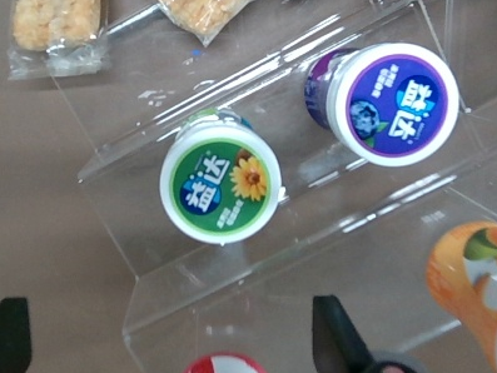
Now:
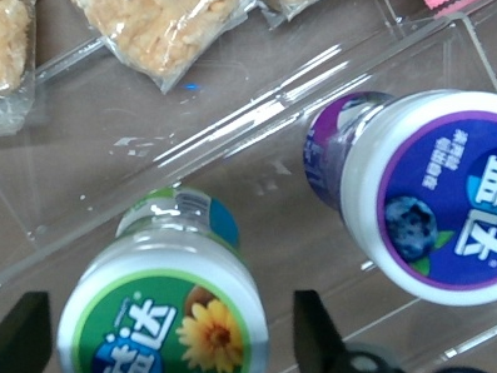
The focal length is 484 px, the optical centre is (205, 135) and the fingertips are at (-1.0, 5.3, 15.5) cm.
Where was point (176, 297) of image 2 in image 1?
[230, 154]
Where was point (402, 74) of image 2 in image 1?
[375, 37]
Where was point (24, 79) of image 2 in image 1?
[101, 33]
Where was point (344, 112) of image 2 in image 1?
[333, 59]
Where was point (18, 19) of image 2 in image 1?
out of view
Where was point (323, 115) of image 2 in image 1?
[319, 63]
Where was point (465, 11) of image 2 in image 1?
out of view
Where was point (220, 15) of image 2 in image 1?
out of view
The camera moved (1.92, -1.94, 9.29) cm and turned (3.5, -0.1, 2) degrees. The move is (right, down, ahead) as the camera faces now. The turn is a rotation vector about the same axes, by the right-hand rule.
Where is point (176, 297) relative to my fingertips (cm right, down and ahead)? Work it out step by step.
Same point in image 1: (230, 154)
Lens distortion: small
With the camera's turn undone = (230, 154) rotated by (-3.5, 0.1, -2) degrees = (232, 183)
Shift in y = 183 - 297 = -114 px
Pixels from centre = 183 - 135 = 48 px
Depth = (focal length · move down - pixels from centre · move ahead) / shift = (484 · (-1.94) - 48 · 9.29) / (-114) = (-938.96 - 445.92) / (-114) = -1384.88 / (-114) = 12.1 cm
Right of the camera = (x - centre x) · depth / focal length = (176 - 205) · 12.1 / 484 = -0.7 cm
Down from the camera = (y - centre y) · depth / focal length = (297 - 135) · 12.1 / 484 = 4.0 cm
Offset = (right, down, depth) - fingertips = (-0.7, 4.0, 12.1) - (-1.0, 5.3, 15.5) = (0.3, -1.3, -3.4) cm
If I closed now, would that point be between the fingertips? maybe
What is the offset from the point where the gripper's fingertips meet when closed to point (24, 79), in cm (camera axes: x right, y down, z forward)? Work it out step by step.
Same point in image 1: (101, 33)
Lens distortion: small
With the camera's turn undone = (101, 33) rotated by (-3.5, 0.1, -2) degrees = (100, 67)
Shift in x = 100 - 24 = 76 px
Pixels from centre = 100 - 205 = -105 px
Depth = (focal length · move right - pixels from centre · move ahead) / shift = (484 · 1.92 - (-105) · 9.29) / 76 = (929.28 - (-975.45)) / 76 = 1904.73 / 76 = 25.1 cm
Right of the camera = (x - centre x) · depth / focal length = (24 - 205) · 25.1 / 484 = -9.4 cm
Down from the camera = (y - centre y) · depth / focal length = (79 - 135) · 25.1 / 484 = -2.9 cm
Offset = (right, down, depth) - fingertips = (-9.4, -2.9, 25.1) - (-1.0, 5.3, 15.5) = (-8.4, -8.2, 9.6) cm
If I closed now, would that point be between the fingertips? no
